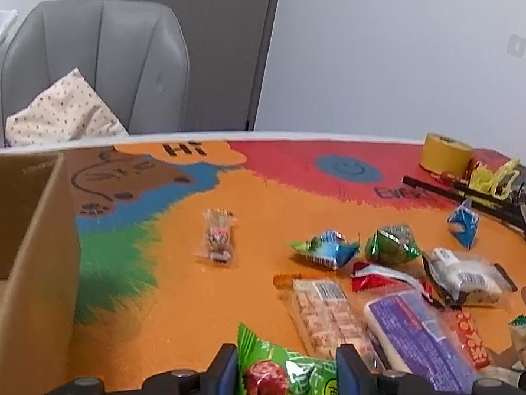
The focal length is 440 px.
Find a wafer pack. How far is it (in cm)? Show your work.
Position in the image: (328, 316)
Endpoints: (301, 339), (355, 314)
Apparent size = √((355 - 301)² + (339 - 314)²) = 60 px
True size ≈ 4.0 cm
Distance = focal length × true size / apparent size = 440 × 4.0 / 60 = 29.3 cm
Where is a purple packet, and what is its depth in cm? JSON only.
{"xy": [418, 337], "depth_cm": 27.3}
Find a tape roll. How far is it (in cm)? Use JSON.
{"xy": [446, 153], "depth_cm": 63.6}
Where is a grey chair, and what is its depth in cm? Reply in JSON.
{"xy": [93, 73], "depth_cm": 96.2}
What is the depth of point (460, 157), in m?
0.636
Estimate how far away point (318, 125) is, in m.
1.696
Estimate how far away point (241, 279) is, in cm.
33.9
